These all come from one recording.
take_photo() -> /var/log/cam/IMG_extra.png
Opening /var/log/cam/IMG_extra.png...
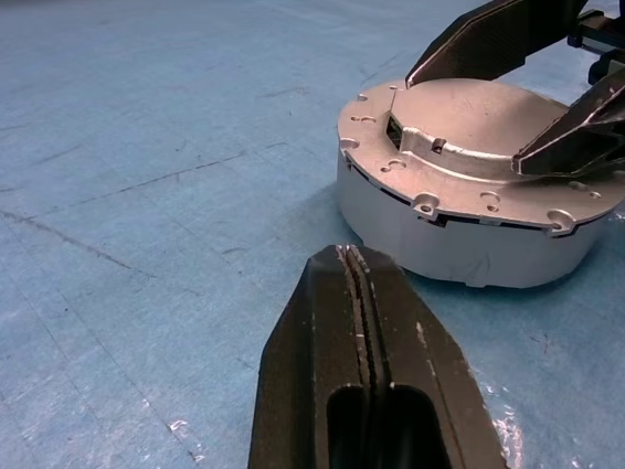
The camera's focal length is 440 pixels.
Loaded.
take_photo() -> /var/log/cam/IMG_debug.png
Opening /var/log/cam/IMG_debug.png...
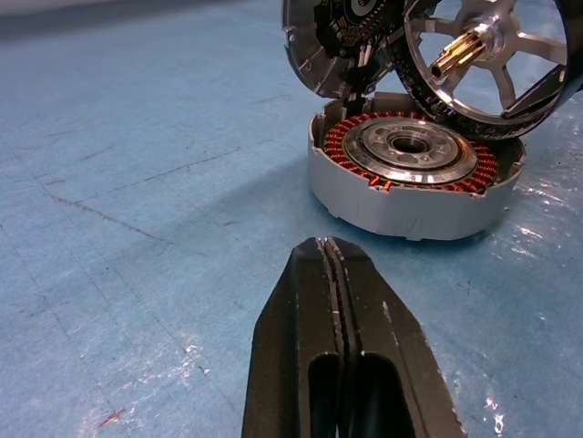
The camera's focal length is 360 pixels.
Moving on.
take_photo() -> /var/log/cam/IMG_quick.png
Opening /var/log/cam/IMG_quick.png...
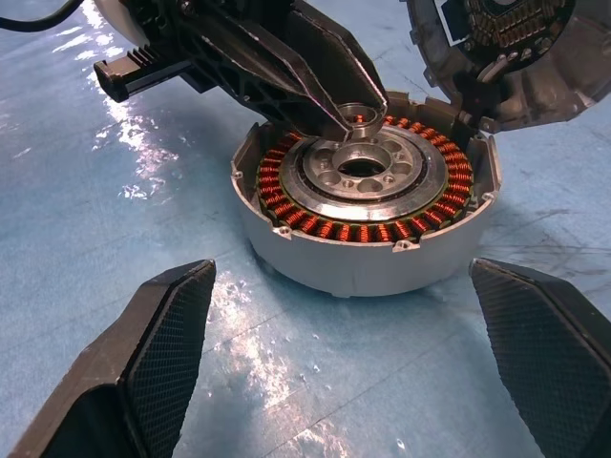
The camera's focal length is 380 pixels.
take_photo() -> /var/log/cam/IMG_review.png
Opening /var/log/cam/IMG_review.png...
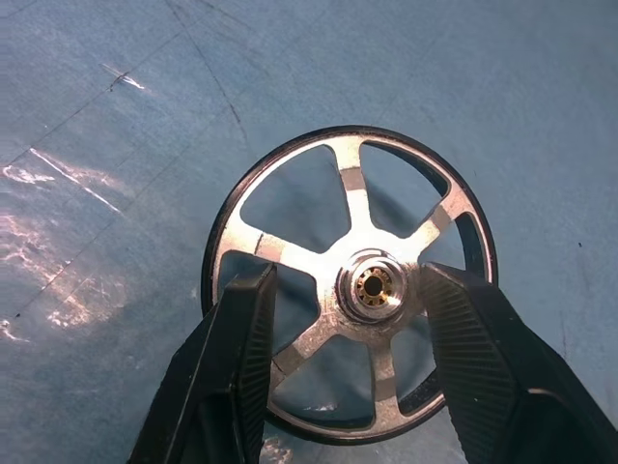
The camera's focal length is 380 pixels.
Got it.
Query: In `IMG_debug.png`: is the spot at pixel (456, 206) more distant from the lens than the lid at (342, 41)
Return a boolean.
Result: False
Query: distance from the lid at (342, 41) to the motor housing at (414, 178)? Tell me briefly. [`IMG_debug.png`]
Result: Best guess: 7.6 cm.
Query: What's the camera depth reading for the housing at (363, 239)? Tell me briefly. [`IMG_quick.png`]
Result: Approximately 11.5 cm.
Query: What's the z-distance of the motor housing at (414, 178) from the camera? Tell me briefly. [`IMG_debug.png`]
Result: Looks like 14.7 cm.
